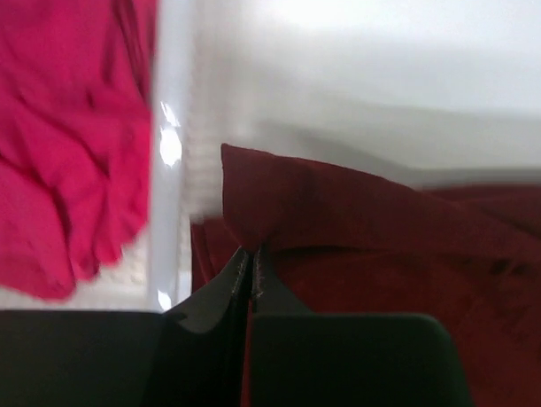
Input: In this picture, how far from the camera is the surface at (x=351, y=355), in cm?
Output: Roughly 3.1 cm from the viewpoint.
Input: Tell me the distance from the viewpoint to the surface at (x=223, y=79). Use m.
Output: Around 0.231 m.
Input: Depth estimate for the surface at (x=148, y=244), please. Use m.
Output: It's about 0.252 m away.
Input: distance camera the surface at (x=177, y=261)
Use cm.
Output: The surface at (x=177, y=261) sits about 26.1 cm away.
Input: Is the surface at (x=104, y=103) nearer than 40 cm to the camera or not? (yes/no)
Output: yes
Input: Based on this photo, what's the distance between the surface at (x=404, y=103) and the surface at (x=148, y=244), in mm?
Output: I'd say 204 mm.
